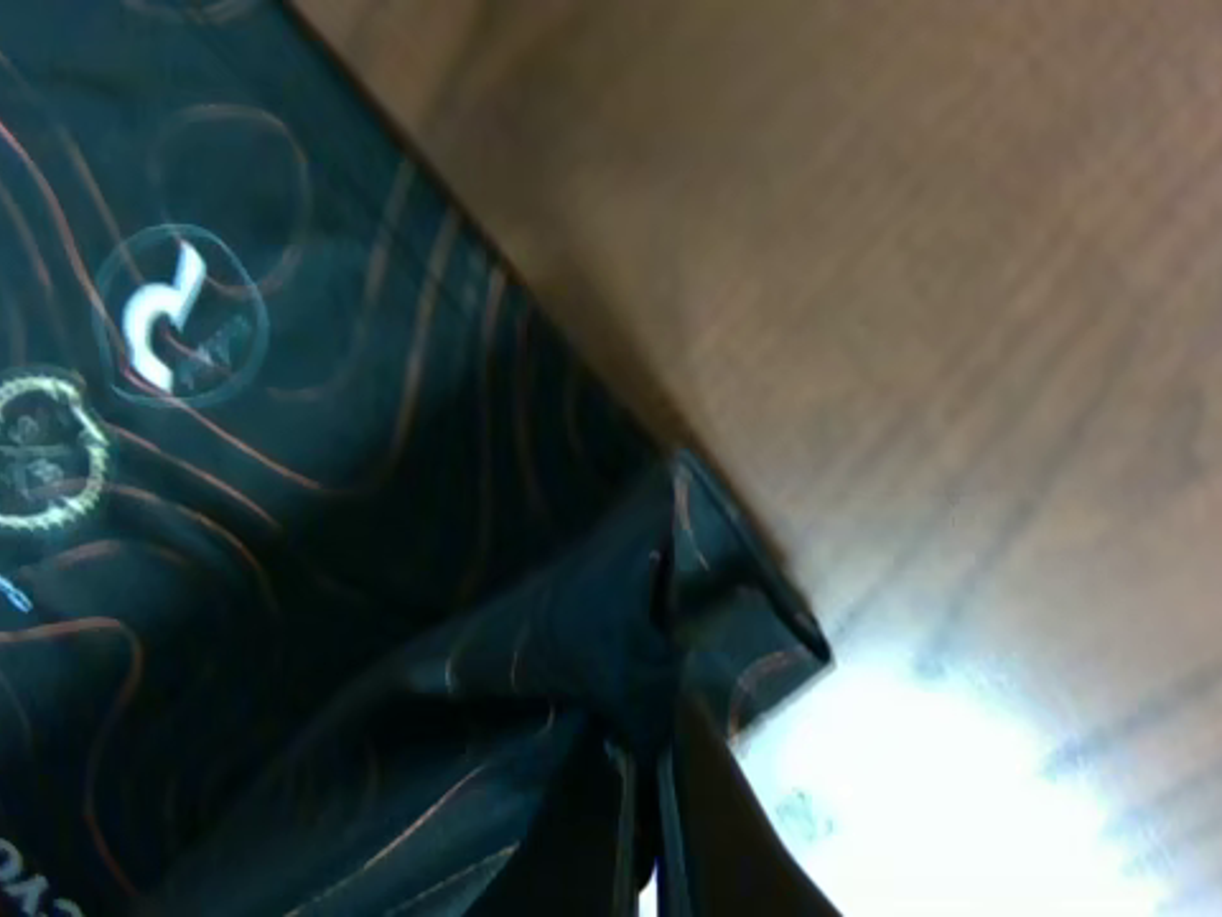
In a left-to-right scan of the image, is the logo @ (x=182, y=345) met before or after the midpoint? Before.
Should someone behind the camera, looking the same way, grab the logo with their right or left hand if they want to reach across their body? Right.
